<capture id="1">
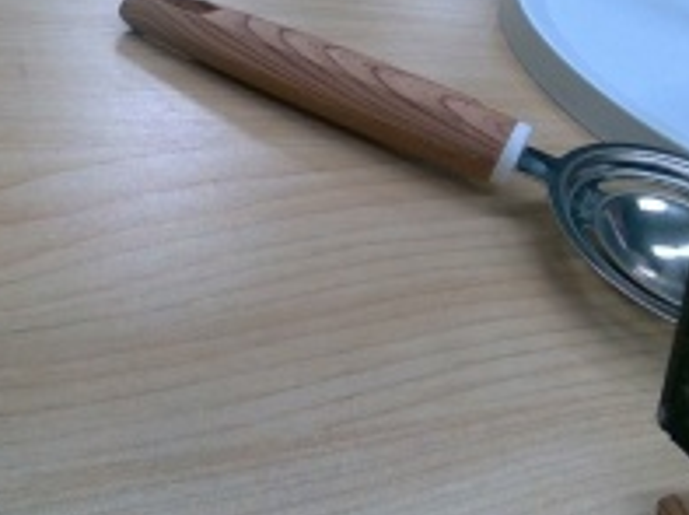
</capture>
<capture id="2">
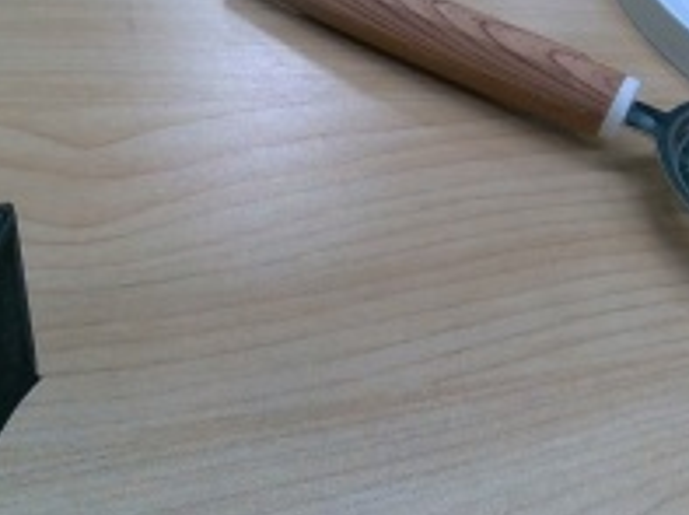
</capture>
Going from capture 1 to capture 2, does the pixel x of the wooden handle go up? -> Yes
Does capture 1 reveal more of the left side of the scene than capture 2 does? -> No
